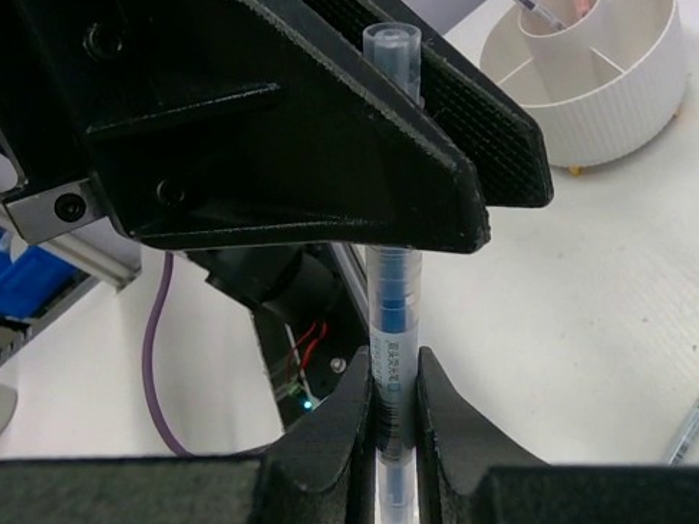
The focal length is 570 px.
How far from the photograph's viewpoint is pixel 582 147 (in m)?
0.414

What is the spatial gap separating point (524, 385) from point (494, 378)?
0.025 m

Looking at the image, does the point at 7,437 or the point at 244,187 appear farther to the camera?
the point at 7,437

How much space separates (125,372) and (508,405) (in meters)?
0.482

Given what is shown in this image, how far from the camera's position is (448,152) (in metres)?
0.071

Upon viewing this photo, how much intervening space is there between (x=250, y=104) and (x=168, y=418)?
1.885ft

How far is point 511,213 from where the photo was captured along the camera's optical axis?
481 mm

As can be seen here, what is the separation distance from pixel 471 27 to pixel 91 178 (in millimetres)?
617

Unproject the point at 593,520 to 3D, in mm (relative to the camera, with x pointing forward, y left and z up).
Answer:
(30, -14, -14)

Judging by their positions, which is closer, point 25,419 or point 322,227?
point 322,227

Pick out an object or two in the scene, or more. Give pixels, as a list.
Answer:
- clear-barrelled blue pen (392, 312)

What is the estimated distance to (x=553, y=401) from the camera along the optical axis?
1.239 ft

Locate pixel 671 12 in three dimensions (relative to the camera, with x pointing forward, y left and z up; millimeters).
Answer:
(364, -217, 169)

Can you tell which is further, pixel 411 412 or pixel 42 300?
pixel 42 300

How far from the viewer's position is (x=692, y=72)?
17.42 inches

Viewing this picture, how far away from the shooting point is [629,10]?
0.404 m

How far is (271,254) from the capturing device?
1.515ft

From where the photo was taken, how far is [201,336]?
64.4 cm
